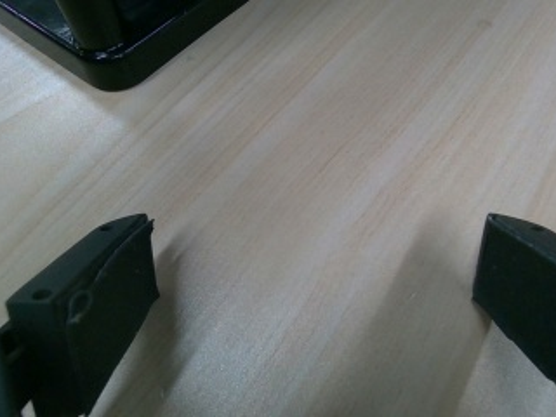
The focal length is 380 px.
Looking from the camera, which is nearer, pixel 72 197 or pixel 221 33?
pixel 72 197

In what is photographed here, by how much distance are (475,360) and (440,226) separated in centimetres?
3.7

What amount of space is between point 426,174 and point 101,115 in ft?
0.357

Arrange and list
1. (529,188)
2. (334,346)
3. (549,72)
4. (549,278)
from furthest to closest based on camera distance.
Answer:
(549,72) → (529,188) → (334,346) → (549,278)

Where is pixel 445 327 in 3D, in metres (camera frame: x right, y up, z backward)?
(0.043, -0.031, -0.097)

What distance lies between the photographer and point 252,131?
0.125 metres

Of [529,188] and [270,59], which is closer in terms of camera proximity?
[529,188]

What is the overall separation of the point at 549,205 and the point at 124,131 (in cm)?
13.6

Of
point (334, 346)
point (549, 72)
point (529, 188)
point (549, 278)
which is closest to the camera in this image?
point (549, 278)

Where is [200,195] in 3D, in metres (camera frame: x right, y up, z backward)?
(-0.023, 0.004, -0.114)

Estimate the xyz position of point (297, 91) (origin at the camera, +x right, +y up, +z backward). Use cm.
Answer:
(0.7, 4.2, -13.4)

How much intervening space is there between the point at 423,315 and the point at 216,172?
0.236ft

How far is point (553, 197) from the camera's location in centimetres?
11.4

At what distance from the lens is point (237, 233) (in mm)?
108

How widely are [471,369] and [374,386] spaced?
0.025 metres

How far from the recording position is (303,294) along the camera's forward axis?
0.100m

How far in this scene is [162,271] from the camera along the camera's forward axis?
103mm

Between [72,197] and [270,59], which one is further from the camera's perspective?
[270,59]

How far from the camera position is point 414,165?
0.392 feet

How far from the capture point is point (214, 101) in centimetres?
13.1

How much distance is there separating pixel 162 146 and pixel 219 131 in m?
0.019

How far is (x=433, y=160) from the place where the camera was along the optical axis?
120mm

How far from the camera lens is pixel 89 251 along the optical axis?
7.0 cm
